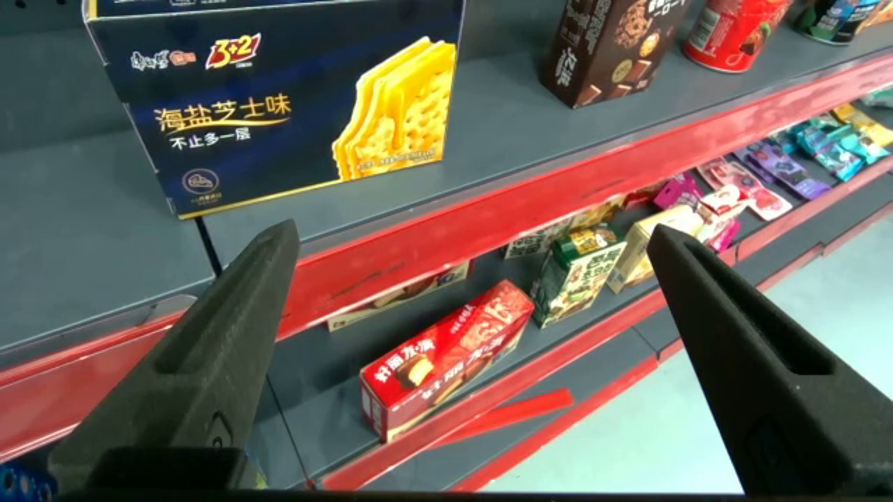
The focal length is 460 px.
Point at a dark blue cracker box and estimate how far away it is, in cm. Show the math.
Pixel: (283, 92)
Edge pixels: (127, 109), (448, 109)
Size in the image = 448 - 127 = 321 px
True size ≈ 15.7 cm
Depth = focal length × true size / size in the image = 460 × 15.7 / 321 = 22.5 cm
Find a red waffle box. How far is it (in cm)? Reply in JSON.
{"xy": [410, 381], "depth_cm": 52.0}
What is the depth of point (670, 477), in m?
1.134
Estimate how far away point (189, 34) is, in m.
0.181
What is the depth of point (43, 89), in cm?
30.3
